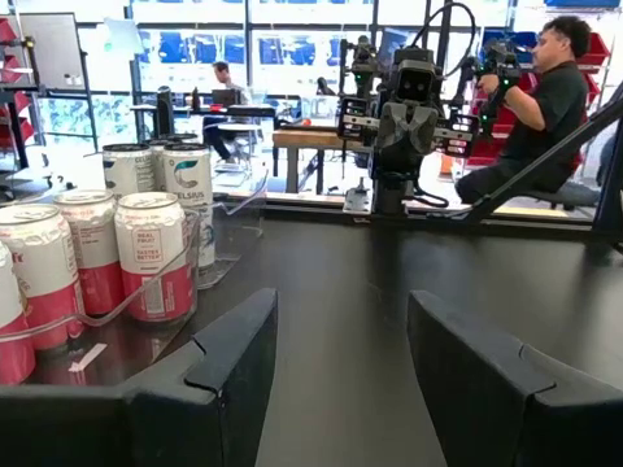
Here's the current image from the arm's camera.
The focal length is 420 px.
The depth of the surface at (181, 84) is 326.4 cm.
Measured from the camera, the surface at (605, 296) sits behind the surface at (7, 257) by 14.9 cm.
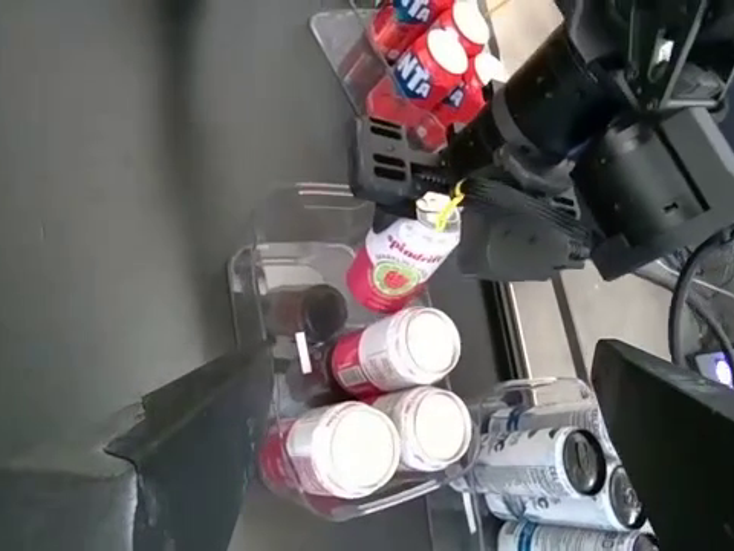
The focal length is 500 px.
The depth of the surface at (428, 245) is 36.2 cm.
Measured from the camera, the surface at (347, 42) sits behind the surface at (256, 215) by 15.5 cm.
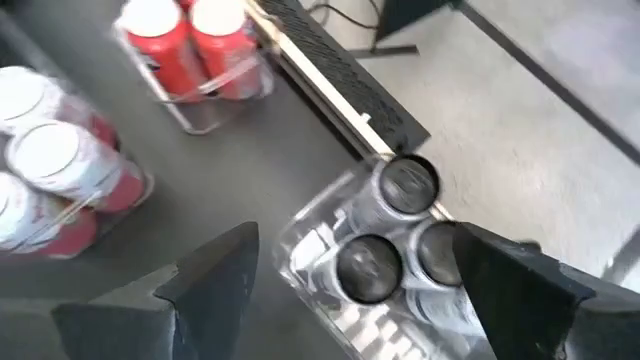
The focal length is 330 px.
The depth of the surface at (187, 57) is 36.2 cm.
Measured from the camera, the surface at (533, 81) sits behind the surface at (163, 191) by 108.7 cm.
